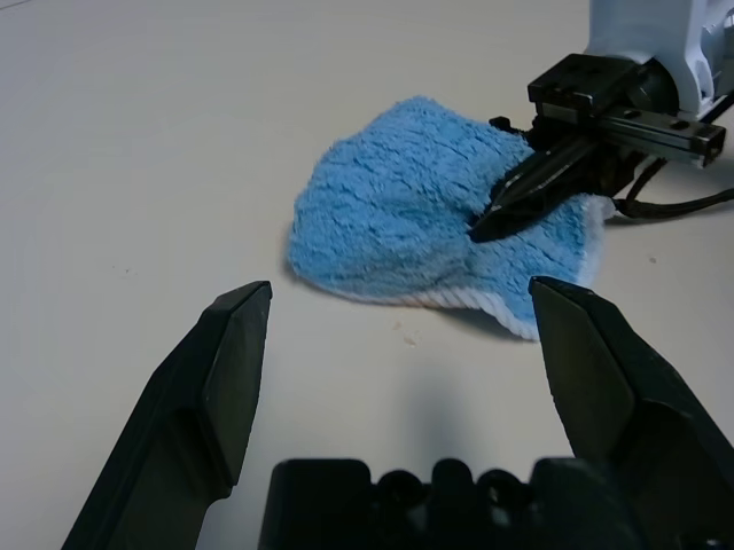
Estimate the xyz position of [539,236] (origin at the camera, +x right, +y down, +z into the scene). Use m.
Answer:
(0.082, -0.020, 0.216)

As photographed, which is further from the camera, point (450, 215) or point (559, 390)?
point (450, 215)

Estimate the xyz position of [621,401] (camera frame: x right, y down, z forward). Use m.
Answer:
(0.046, 0.023, 0.082)

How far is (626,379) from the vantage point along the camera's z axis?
3.21 inches

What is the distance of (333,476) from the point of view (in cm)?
6.4

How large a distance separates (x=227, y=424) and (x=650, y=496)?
7.7 cm

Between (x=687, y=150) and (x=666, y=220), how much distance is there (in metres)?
0.11

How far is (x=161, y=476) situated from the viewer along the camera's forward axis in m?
0.07

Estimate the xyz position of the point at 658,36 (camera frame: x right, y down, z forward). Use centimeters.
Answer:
(13.5, -11.2, 20.7)

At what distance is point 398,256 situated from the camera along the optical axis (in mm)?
203

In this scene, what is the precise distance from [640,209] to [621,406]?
227 mm

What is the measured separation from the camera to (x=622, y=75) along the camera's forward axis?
205mm

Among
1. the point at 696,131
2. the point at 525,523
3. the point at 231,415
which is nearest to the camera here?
the point at 525,523

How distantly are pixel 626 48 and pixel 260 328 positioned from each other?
225 mm

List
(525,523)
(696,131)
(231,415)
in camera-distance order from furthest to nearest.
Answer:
(696,131)
(231,415)
(525,523)

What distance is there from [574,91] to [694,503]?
18.8 cm

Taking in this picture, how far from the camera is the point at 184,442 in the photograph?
77 mm

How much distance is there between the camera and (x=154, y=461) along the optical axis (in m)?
0.07

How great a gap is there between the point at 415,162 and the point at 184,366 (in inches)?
5.94

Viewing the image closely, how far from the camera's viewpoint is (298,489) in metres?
0.06

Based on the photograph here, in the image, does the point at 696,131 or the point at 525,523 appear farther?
the point at 696,131

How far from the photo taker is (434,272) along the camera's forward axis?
0.684 ft

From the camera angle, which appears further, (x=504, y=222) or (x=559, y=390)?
(x=504, y=222)
